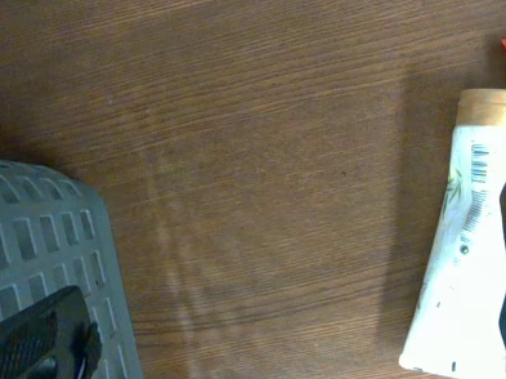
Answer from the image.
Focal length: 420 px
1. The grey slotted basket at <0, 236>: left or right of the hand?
Left.
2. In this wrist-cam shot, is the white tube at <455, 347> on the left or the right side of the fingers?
Right.
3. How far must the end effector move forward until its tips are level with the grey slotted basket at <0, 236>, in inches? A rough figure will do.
About 4in.
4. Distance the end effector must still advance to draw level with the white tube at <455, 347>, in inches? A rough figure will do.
About 6in.
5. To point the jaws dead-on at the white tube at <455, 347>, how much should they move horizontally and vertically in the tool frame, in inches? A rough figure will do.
5in right, then 7in down.
